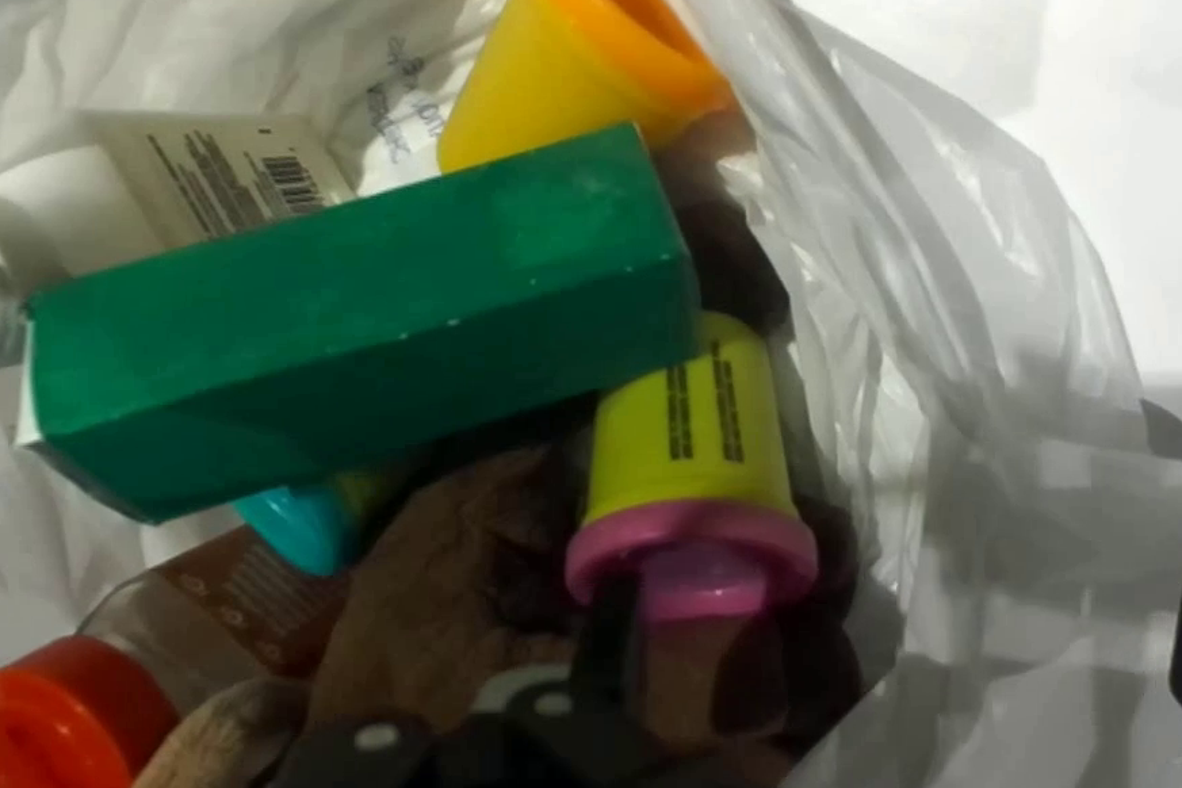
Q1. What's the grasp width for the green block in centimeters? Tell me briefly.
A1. It measures about 4.7 centimetres.

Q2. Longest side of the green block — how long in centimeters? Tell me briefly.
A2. It measures roughly 11.4 centimetres.

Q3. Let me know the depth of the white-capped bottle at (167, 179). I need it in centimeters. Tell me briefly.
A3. The camera is 20.2 centimetres from the white-capped bottle at (167, 179).

